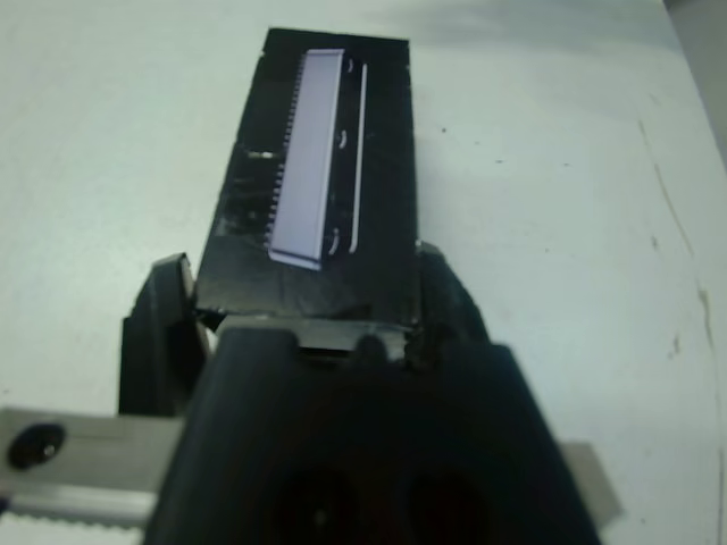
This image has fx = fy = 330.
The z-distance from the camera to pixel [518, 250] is 6 inches.
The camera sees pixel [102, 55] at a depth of 6 inches.
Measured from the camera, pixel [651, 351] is 6 inches away.
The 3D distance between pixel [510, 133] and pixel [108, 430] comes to 8 inches.
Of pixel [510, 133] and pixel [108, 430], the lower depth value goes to pixel [108, 430].
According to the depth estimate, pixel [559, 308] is 6 inches from the camera.
